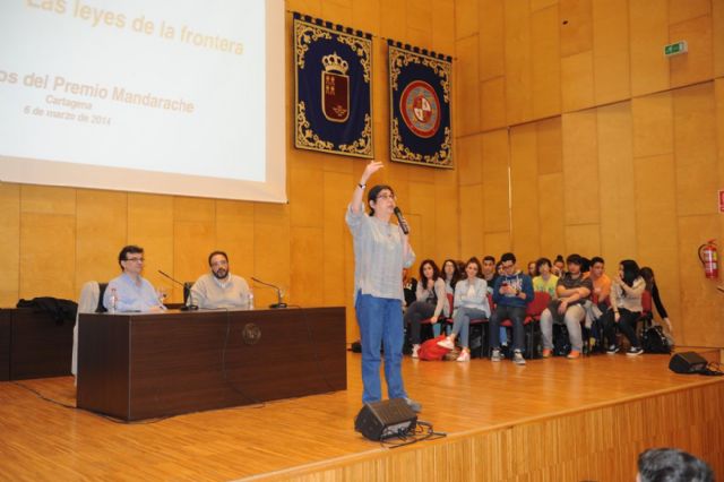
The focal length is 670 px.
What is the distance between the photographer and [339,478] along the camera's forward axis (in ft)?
9.43

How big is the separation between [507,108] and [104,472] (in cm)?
792

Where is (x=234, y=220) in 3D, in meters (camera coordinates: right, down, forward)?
(-1.51, -0.25, 7.96)

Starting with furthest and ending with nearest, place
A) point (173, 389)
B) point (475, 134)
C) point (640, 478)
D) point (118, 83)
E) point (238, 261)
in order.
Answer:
1. point (475, 134)
2. point (238, 261)
3. point (118, 83)
4. point (173, 389)
5. point (640, 478)

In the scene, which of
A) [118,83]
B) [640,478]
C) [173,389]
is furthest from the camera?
[118,83]

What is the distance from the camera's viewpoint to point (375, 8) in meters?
9.39

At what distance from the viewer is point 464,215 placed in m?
10.1

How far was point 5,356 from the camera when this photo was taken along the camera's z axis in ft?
19.6

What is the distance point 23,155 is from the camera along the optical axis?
6195mm

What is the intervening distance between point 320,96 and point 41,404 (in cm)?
522

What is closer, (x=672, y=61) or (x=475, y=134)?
(x=672, y=61)

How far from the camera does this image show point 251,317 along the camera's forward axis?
4.55 meters

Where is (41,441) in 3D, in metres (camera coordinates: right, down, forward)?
(-1.66, 1.04, 3.47)

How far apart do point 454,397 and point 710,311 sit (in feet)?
14.3

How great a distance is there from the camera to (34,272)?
21.6 ft

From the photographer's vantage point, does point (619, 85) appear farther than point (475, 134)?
No

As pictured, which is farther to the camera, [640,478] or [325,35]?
[325,35]

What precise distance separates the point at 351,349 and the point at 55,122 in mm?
4127

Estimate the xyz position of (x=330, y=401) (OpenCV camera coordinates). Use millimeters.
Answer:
(-212, 1090, 4574)

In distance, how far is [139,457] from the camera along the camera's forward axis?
311 centimetres

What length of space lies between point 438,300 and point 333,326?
234 centimetres

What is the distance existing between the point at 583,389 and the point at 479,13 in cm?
695

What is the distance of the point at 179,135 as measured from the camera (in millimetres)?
7152
